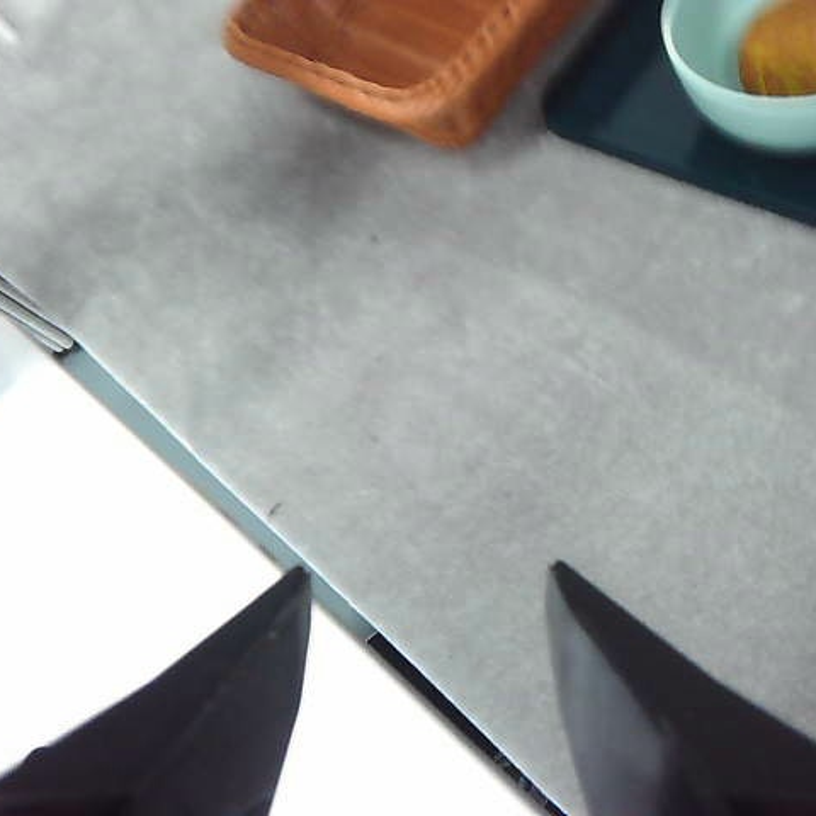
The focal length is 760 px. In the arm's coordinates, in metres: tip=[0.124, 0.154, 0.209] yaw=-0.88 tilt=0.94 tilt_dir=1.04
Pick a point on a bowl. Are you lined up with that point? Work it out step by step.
Bowl: pixel (701, 29)
Spot straight below the gripper: (647, 722)
Gap right in the image ≈ 0.068 m
Gap up in the image ≈ 0.281 m
Image right, in the arm's axes = (cos(yaw), sin(yaw)) = (cos(-0.88), sin(-0.88)) = (0.637, -0.771)
Image up, in the arm's axes = (-sin(yaw), cos(yaw)) = (0.771, 0.637)
Move = gap right × image right + gap up × image up = 0.068 × (0.637, -0.771) + 0.281 × (0.771, 0.637) = (0.260, 0.127) m
Goal = tip + move = (0.124, 0.154) + (0.260, 0.127) = (0.384, 0.281) m
Length of the move = √(0.260² + 0.127²) = 0.289 m
Lined up (within 0.02 m)? 0.289 ≥ 0.02, so no
